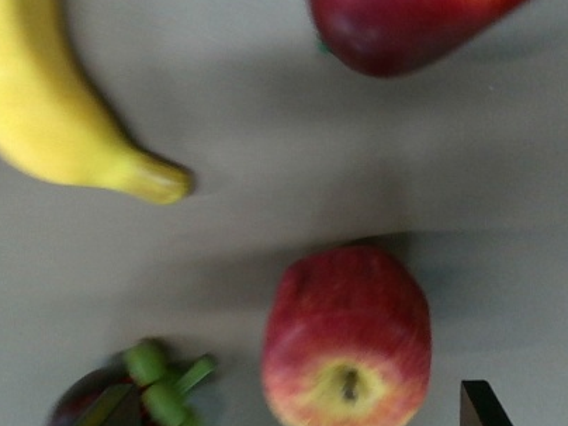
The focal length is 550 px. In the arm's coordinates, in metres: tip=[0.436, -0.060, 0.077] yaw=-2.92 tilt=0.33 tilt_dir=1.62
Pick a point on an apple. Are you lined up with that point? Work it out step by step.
Apple: pixel (347, 333)
Where the gripper would land: (313, 329)
Error right in the picture ~ 0.012 m
Error up in the picture ~ -0.001 m
Picture right, in the arm's axes = (cos(yaw), sin(yaw)) = (cos(-2.92), sin(-2.92)) = (-0.976, -0.220)
Picture up, in the arm's axes = (-sin(yaw), cos(yaw)) = (0.220, -0.976)
Move = error right * picture right + error up * picture up = 0.012 * (-0.976, -0.220) + (-0.001) * (0.220, -0.976) = (-0.012, -0.002) m
New position = tip + move = (0.436, -0.060) + (-0.012, -0.002) = (0.424, -0.062) m
Distance to move = sqrt((-0.012)**2 + (-0.002)**2) = 0.012 m
Lined up (within 0.02 m)? 0.012 < 0.02, so yes
